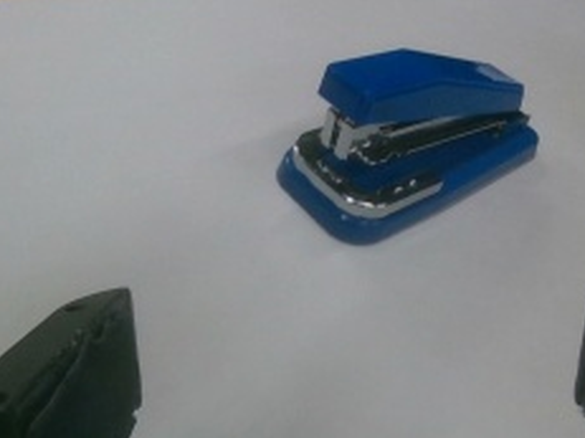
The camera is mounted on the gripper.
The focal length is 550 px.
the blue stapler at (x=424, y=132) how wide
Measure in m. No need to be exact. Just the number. 0.07
